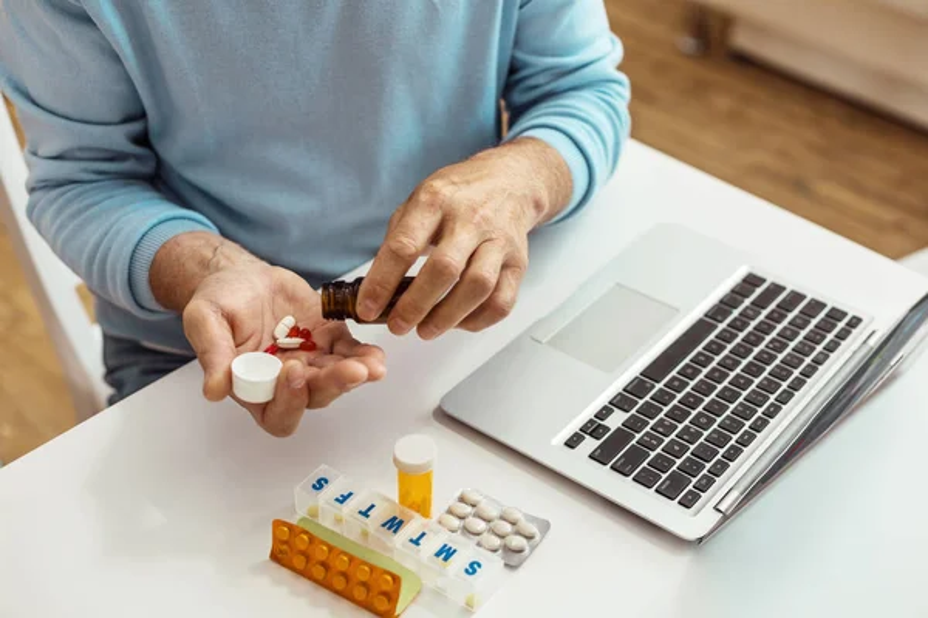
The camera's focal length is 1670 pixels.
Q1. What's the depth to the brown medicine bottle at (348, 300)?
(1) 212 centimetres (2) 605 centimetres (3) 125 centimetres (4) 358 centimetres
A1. 3

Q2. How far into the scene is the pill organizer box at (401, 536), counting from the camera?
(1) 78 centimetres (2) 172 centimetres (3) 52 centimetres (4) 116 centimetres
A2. 4

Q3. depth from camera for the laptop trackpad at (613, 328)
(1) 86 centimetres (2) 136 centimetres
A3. 2

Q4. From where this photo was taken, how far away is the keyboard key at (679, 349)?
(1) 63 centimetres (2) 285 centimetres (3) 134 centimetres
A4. 3

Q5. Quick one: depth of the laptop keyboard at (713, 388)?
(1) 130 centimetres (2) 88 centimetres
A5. 1

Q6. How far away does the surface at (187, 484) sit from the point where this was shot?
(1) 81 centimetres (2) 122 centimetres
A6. 2

